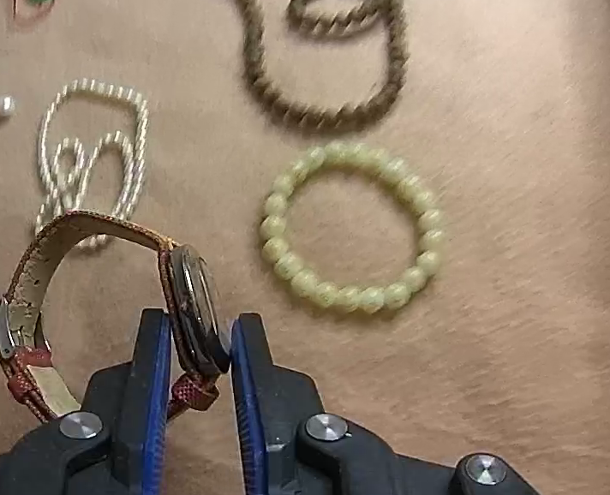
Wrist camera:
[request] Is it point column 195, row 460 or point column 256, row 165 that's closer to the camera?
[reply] Point column 195, row 460.
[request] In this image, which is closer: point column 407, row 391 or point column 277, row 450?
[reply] Point column 277, row 450.
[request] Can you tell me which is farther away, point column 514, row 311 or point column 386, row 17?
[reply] Point column 386, row 17.
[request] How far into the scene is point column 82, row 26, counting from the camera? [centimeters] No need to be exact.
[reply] About 22 cm.
